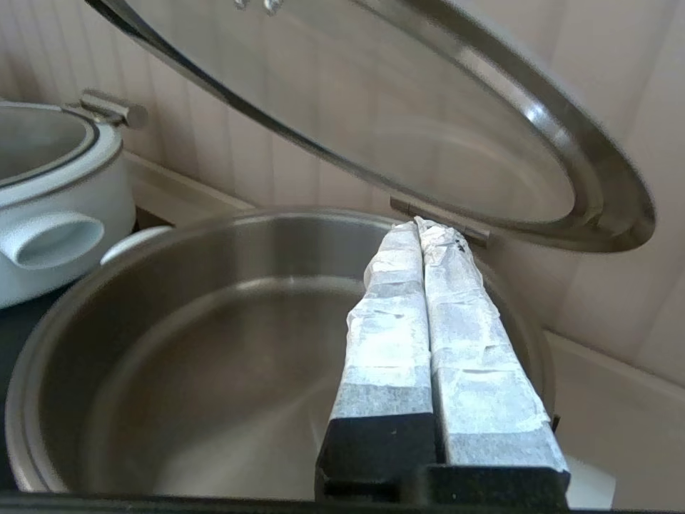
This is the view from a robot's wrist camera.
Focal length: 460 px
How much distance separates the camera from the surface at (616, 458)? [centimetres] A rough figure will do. 33
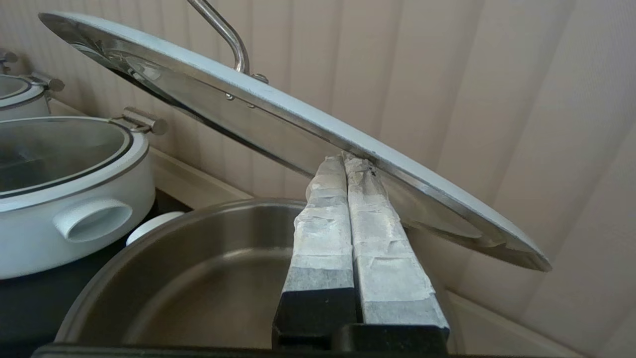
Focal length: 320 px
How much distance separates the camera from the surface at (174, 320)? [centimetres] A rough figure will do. 35
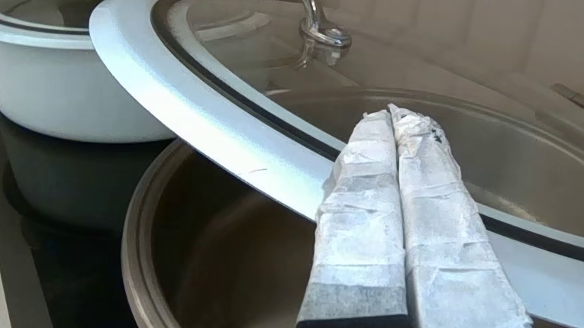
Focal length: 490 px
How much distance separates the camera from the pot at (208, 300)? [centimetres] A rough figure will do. 34
